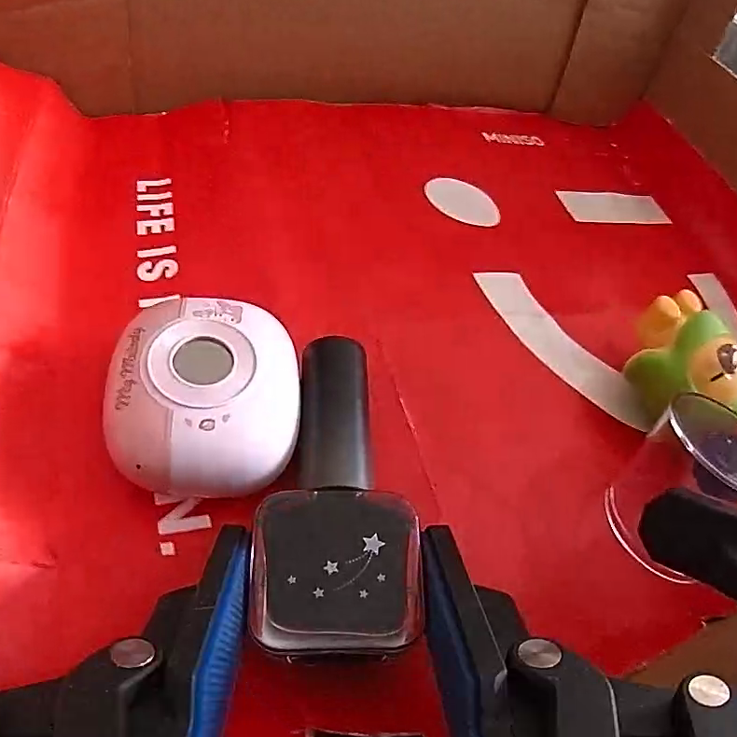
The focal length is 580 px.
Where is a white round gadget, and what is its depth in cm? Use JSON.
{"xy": [204, 376], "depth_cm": 12.4}
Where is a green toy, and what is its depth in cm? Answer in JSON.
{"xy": [691, 351], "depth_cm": 14.6}
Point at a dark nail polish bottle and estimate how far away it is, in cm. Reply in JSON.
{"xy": [334, 577], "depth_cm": 10.7}
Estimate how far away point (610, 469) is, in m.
0.157
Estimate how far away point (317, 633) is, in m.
0.102
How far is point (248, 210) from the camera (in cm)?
19.5
